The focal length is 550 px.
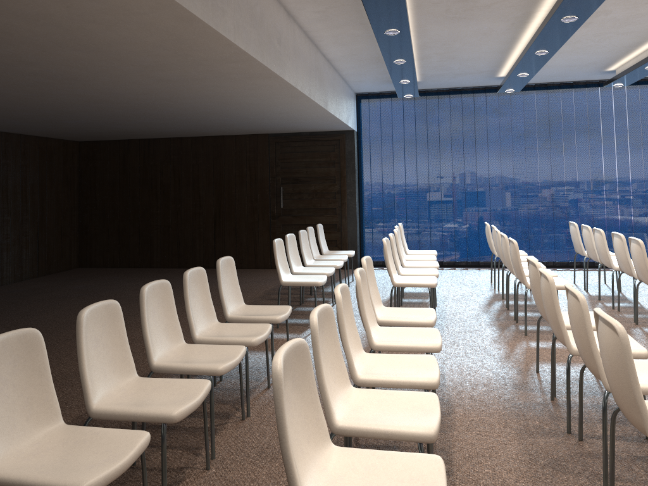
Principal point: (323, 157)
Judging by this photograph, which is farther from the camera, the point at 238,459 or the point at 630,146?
the point at 630,146

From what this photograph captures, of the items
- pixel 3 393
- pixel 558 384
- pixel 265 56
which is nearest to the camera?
pixel 3 393

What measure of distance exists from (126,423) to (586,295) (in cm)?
581

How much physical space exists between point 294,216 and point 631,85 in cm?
615

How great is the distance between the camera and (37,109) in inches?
262

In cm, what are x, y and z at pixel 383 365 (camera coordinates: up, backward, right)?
(-115, -307, 33)

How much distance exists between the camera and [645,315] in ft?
19.5

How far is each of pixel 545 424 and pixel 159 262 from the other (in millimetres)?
8381

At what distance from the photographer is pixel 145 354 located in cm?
492

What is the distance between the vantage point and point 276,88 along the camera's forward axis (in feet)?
18.5

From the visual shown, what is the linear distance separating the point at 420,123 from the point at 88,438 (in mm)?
8288

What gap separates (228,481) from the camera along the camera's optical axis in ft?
9.03

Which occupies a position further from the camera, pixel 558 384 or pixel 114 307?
pixel 558 384

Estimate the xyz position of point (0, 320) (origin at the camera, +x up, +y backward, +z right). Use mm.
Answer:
(-1879, -6386, -3720)

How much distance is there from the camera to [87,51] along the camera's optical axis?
3.99 metres

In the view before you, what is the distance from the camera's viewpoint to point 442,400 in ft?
12.2

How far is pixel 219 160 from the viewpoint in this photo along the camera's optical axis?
1030 centimetres

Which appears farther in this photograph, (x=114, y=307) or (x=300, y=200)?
(x=300, y=200)

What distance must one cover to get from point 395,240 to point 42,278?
6.34 m

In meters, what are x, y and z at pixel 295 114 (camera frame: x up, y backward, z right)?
(0.59, -7.67, -0.39)

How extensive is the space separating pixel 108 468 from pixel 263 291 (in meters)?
5.93

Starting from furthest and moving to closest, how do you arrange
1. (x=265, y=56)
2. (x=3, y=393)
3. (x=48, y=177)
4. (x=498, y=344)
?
(x=48, y=177) → (x=498, y=344) → (x=265, y=56) → (x=3, y=393)

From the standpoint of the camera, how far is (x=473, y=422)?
3372 mm
